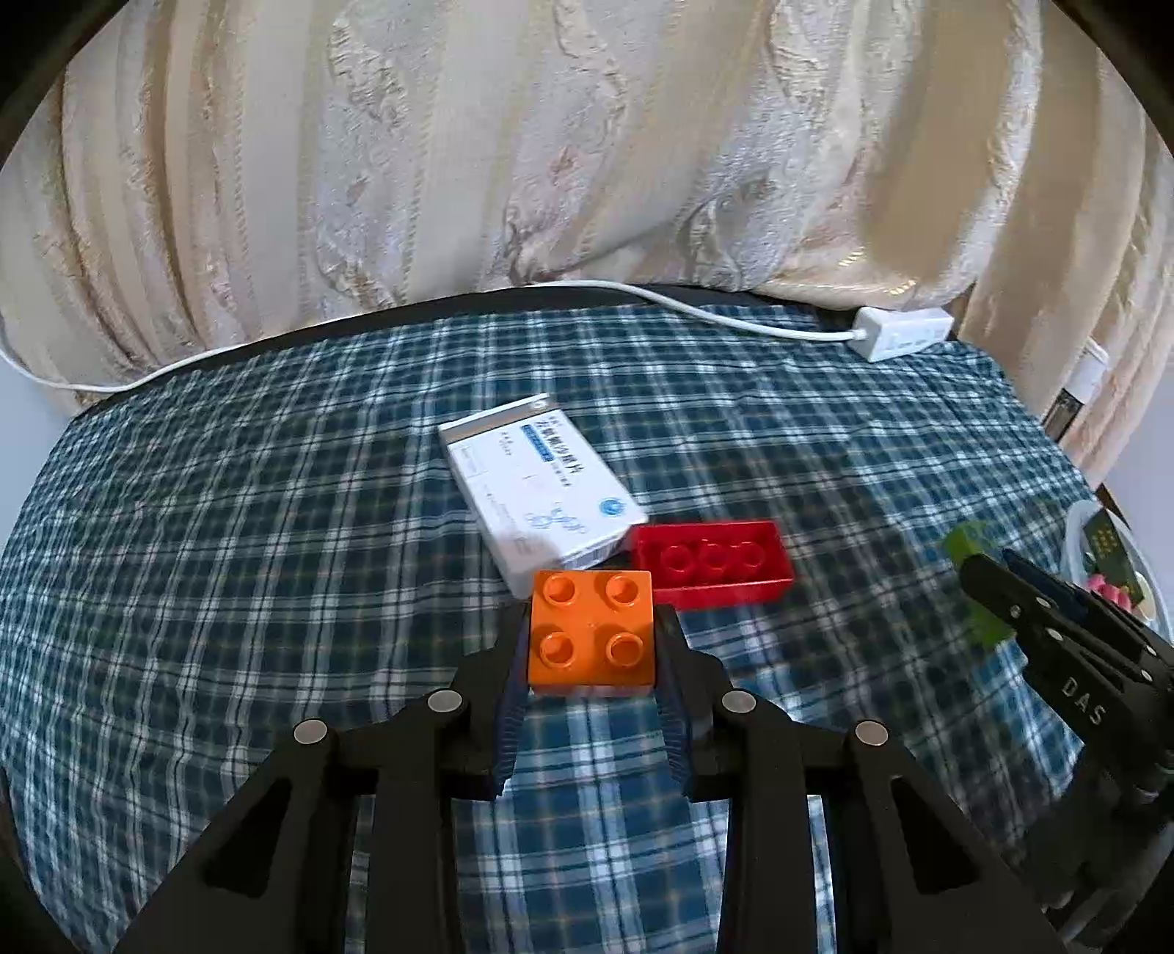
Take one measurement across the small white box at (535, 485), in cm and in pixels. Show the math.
Real size ~ 6.4 cm
Edges: (476, 514), (598, 456)
Apparent size = sqrt((598 - 476)**2 + (514 - 456)**2) = 135 px
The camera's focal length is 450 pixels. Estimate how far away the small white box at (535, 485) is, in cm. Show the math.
Distance = focal length * real size / apparent size = 450 * 6.4 / 135 = 21.3 cm
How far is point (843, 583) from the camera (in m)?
0.194
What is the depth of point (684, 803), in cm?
13.1
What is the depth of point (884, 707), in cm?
15.1
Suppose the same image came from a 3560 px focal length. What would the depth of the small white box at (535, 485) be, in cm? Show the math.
Distance = focal length * real size / apparent size = 3560 * 6.4 / 135 = 168.8 cm
